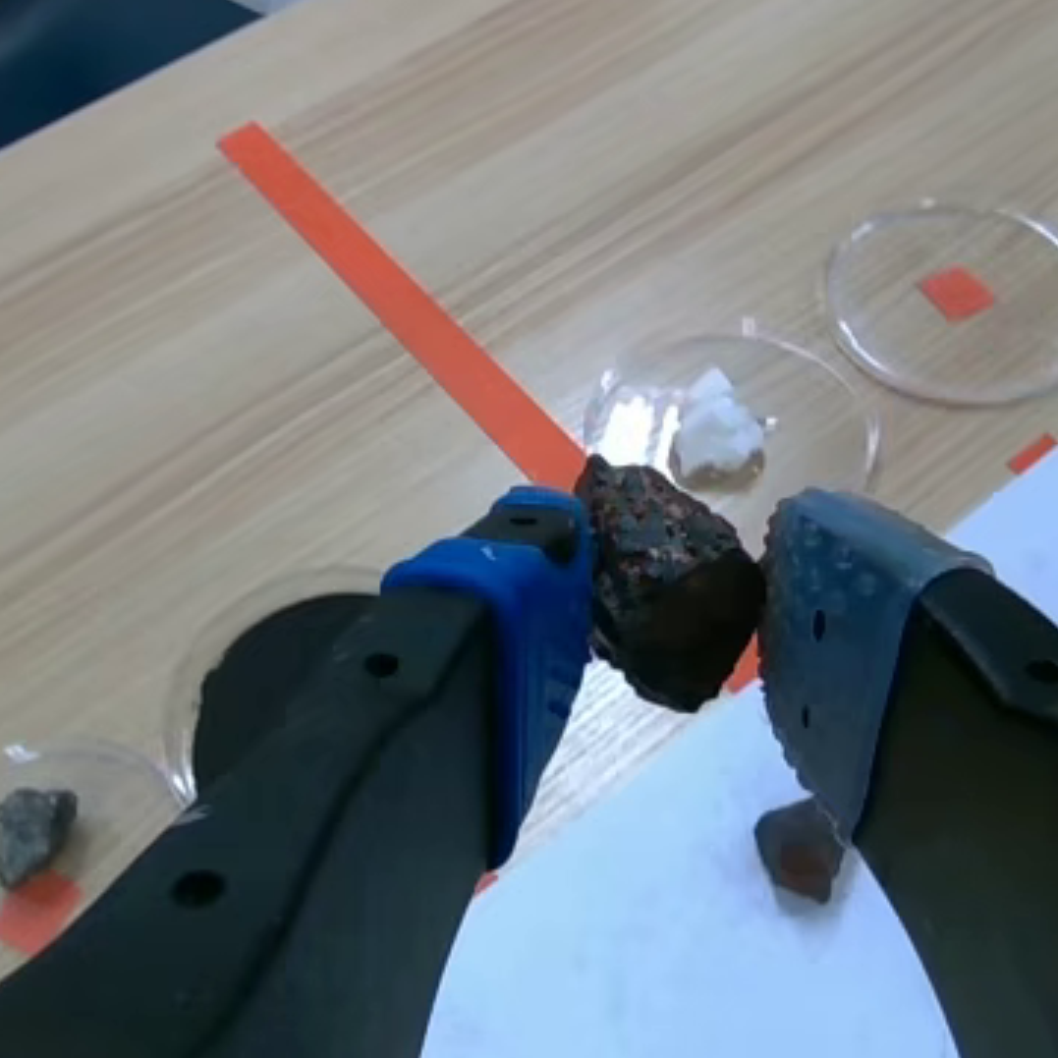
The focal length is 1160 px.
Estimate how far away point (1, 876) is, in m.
0.30
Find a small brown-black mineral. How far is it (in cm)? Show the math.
Pixel: (676, 582)
Opposite edges: (598, 653), (702, 507)
Apparent size = √((702 - 598)² + (653 - 507)²) = 179 px
Actual size ≈ 2.4 cm
Depth = focal length · actual size / apparent size = 1160 · 2.4 / 179 = 15.6 cm
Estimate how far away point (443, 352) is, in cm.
40.7
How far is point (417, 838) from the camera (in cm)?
9.9
